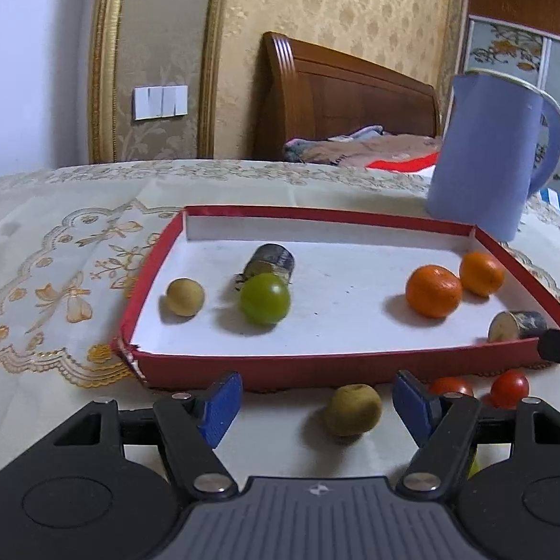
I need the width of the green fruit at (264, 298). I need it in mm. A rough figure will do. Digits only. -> 33
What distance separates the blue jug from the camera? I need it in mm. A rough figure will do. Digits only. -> 430
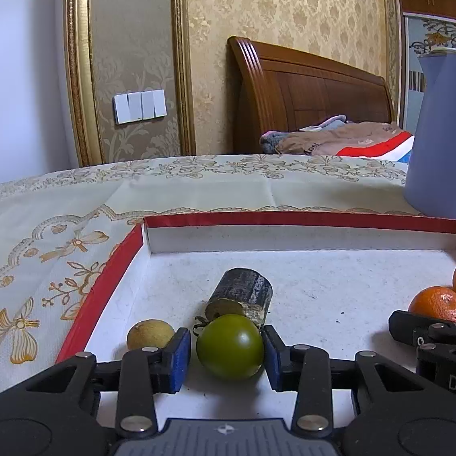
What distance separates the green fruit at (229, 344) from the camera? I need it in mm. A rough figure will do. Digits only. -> 131
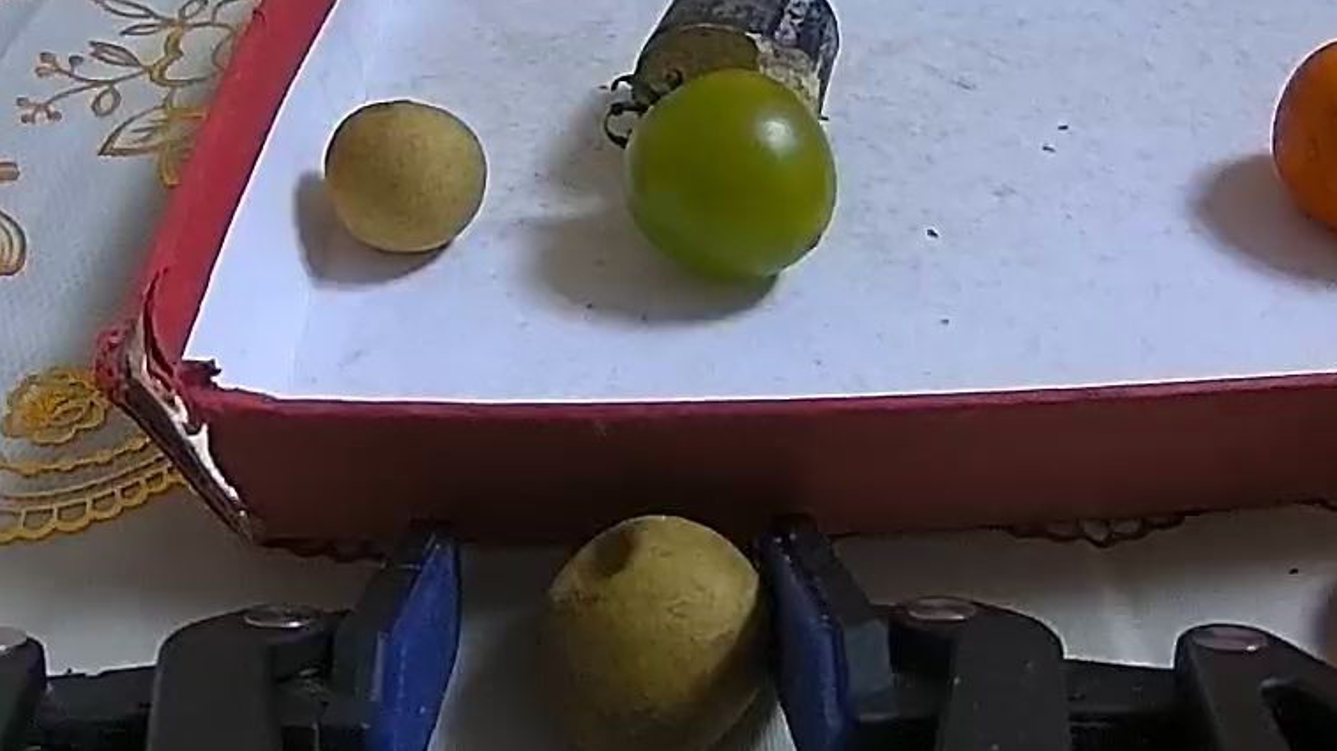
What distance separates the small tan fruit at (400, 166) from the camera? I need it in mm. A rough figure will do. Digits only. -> 216
